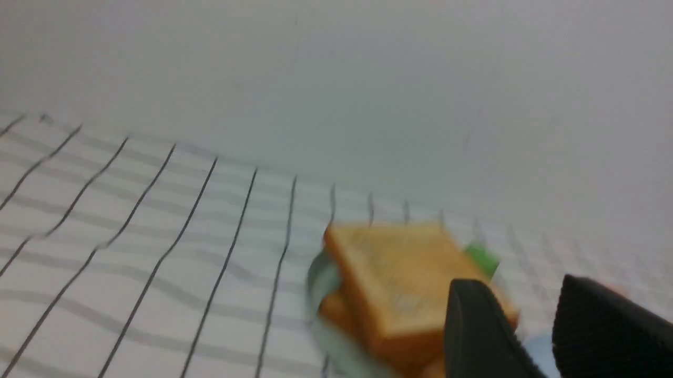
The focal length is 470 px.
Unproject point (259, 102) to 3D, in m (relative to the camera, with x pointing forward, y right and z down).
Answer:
(0.539, -0.091, -0.105)

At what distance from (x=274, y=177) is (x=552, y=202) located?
0.371 metres

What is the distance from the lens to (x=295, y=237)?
51.0 centimetres

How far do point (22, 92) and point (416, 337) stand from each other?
1.566 feet

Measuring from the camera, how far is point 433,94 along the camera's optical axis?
1.815ft

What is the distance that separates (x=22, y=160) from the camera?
0.478 m

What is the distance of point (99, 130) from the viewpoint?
53.7 cm

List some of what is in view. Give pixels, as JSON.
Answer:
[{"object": "toast", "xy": [395, 272]}]

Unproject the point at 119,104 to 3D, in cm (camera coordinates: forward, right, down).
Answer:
(52.4, -24.1, -10.0)

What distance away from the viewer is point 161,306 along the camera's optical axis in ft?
1.228

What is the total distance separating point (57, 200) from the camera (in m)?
0.447

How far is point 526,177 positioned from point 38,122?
585 mm

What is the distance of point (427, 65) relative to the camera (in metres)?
0.536

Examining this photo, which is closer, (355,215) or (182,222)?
(182,222)

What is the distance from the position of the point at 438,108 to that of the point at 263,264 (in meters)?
0.275

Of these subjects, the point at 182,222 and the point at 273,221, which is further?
the point at 273,221

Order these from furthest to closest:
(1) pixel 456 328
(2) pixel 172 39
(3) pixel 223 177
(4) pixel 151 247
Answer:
(3) pixel 223 177
(2) pixel 172 39
(4) pixel 151 247
(1) pixel 456 328

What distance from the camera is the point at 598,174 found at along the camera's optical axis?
0.625m
